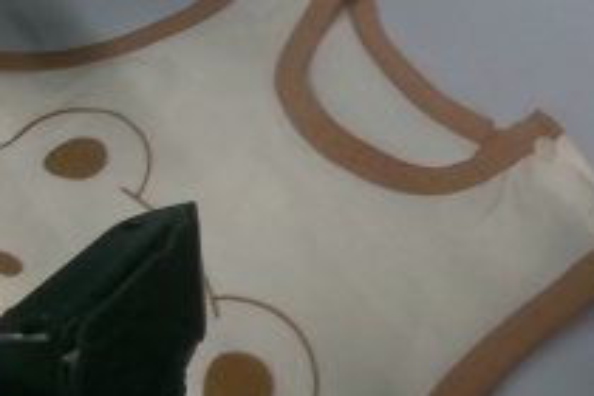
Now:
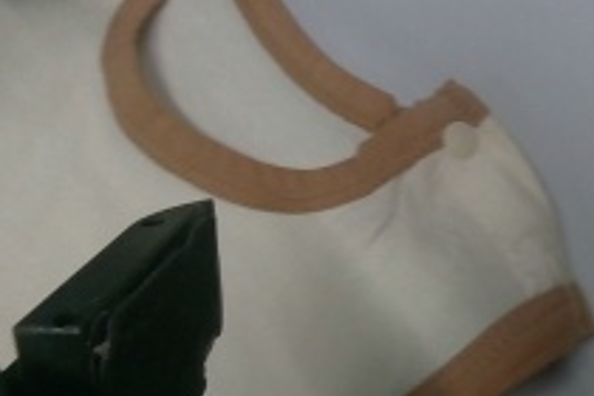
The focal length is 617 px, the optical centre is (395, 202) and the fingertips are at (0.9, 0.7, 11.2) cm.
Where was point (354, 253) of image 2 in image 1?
[475, 220]
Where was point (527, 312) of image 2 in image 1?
out of view
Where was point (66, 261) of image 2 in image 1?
[267, 224]
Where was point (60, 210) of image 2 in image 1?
[259, 188]
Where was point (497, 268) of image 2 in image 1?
[578, 227]
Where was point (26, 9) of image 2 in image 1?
[212, 50]
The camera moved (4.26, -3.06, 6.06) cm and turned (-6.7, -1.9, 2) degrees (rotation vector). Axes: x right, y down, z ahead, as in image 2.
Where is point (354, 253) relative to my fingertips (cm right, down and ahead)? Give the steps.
Same point in image 1: (475, 220)
Lens distortion: small
Without the rotation = (475, 220) rotated by (6.7, 1.9, -2) degrees = (496, 144)
Disparity in x = 496 - 354 = 142 px
Pixels from centre = 496 - 395 = 101 px
Depth = (focal length * move right - pixels from centre * move ahead) / disparity = (617 * 4.26 - 101 * 6.06) / 142 = (2628.42 - 612.06) / 142 = 2016.36 / 142 = 14.2 cm
Right of the camera = (x - centre x) * depth / focal length = (354 - 395) * 14.2 / 617 = -0.9 cm
Down from the camera = (y - centre y) * depth / focal length = (253 - 202) * 14.2 / 617 = 1.2 cm
From the fingertips = (right, down, depth) - fingertips = (-0.9, 1.2, 14.2) - (0.9, 0.7, 11.2) = (-1.8, 0.5, 3.0) cm
Between the fingers? no
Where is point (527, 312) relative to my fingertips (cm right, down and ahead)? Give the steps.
Same point in image 1: out of view, so can't triangulate
Depth ~ 12.4 cm
Right of the camera = (x - centre x) * depth / focal length = (527 - 395) * 12.4 / 617 = 2.7 cm
Down from the camera = (y - centre y) * depth / focal length = (312 - 202) * 12.4 / 617 = 2.2 cm
From the fingertips = (right, down, depth) - fingertips = (2.7, 2.2, 12.4) - (0.9, 0.7, 11.2) = (1.8, 1.5, 1.2) cm
Between the fingers? no
